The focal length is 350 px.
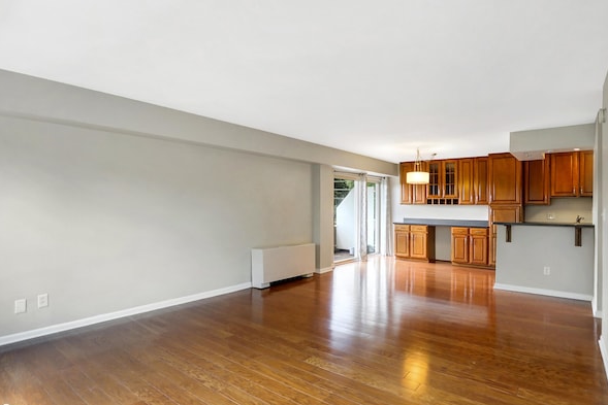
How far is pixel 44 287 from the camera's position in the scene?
358cm

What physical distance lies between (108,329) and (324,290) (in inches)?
116

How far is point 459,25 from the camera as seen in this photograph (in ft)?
7.17

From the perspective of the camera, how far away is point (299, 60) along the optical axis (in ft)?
9.10

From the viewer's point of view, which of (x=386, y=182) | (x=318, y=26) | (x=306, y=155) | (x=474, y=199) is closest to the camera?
(x=318, y=26)

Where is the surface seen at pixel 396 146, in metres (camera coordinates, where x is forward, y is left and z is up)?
(6.52, -1.73, 1.03)

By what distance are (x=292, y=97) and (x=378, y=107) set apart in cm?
102

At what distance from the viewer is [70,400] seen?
7.98 ft

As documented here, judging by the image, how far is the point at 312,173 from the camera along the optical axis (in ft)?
22.7

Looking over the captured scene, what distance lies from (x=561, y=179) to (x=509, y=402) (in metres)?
5.61

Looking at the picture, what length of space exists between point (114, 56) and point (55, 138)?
1448 mm

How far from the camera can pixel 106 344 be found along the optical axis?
3.35m

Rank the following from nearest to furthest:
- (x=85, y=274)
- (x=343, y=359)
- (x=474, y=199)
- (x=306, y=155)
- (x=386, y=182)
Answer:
(x=343, y=359), (x=85, y=274), (x=306, y=155), (x=474, y=199), (x=386, y=182)

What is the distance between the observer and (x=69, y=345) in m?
3.32

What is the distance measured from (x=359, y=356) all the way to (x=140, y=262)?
2832 mm

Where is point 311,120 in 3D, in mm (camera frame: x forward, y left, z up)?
(4639, -98, 1084)

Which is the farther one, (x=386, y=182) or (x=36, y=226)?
(x=386, y=182)

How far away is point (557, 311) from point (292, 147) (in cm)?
433

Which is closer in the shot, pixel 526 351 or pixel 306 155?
pixel 526 351

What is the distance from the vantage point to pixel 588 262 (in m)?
4.84

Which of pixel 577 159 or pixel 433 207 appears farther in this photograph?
pixel 433 207

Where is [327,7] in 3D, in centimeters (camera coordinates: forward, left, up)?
(203, -14, 112)

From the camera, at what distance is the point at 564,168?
6403 mm
